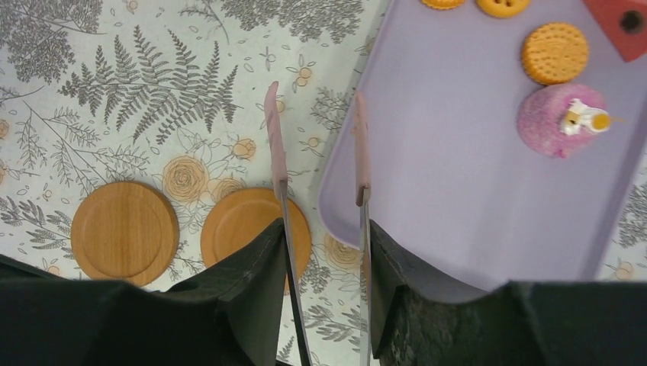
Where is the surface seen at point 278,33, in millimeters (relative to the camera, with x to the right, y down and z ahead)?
(-41, -129, 276)

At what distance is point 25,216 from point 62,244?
0.137ft

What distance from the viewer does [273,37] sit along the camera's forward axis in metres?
0.277

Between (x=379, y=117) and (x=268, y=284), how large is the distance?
0.201 meters

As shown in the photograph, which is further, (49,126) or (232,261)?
(49,126)

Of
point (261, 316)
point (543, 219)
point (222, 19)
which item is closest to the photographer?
point (261, 316)

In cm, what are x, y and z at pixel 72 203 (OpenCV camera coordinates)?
(-21.8, 1.5, 28.0)

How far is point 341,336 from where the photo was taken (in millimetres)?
265

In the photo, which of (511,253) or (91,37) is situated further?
(91,37)

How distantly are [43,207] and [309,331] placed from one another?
25.1 centimetres

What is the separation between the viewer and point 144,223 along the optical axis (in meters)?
0.271

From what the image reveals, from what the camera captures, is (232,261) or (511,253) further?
(511,253)

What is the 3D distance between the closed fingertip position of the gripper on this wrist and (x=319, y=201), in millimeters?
108

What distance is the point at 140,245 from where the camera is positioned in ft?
0.889

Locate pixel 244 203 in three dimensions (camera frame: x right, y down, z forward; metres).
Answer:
(-0.066, 0.014, 0.266)

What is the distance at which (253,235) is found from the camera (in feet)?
0.873

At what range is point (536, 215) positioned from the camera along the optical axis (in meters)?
0.259

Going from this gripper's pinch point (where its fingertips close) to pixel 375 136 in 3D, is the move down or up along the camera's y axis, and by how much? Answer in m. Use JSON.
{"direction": "up", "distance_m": 0.059}

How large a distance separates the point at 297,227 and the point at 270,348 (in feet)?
0.534

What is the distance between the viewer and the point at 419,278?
8.0 cm

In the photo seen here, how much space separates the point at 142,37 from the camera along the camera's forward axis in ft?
0.925

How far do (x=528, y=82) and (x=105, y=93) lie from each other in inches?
13.91

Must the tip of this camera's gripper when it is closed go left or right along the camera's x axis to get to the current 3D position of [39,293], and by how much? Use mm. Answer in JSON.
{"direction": "left", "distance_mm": 29}

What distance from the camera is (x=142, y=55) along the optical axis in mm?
281

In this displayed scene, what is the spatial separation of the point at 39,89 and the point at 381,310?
0.350 meters

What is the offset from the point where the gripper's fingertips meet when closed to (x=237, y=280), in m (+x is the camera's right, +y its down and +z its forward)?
(-0.021, 0.004, -0.070)

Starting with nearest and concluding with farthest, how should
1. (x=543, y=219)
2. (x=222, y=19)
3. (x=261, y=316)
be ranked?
(x=261, y=316) < (x=543, y=219) < (x=222, y=19)
